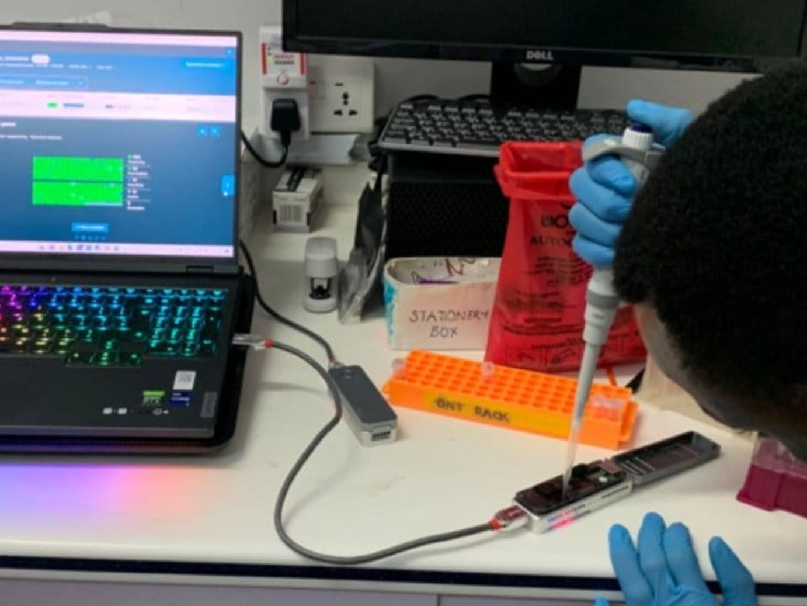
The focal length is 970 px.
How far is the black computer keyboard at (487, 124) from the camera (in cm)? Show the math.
Edge pixels: (383, 125), (621, 131)
True span ~ 25.8 cm
Span in pixels = sqrt((621 - 383)**2 + (131 - 125)**2) = 238 px
Depth = focal length * true span / span in pixels = 970 * 25.8 / 238 = 105.2 cm
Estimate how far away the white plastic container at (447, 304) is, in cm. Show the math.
Edge pixels: (384, 304), (493, 304)
True span ~ 10.8 cm
Span in pixels = 493 - 384 = 109 px
Depth = focal length * true span / span in pixels = 970 * 10.8 / 109 = 96.1 cm
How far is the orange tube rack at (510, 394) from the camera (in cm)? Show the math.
Edge pixels: (390, 373), (637, 421)
True span ~ 22.4 cm
Span in pixels = sqrt((637 - 390)**2 + (421 - 373)**2) = 252 px
Depth = focal length * true span / span in pixels = 970 * 22.4 / 252 = 86.2 cm
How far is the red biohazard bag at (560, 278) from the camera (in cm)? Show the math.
Edge pixels: (564, 142), (564, 373)
True span ~ 21.5 cm
Span in pixels = 373 - 142 = 231 px
Depth = focal length * true span / span in pixels = 970 * 21.5 / 231 = 90.3 cm
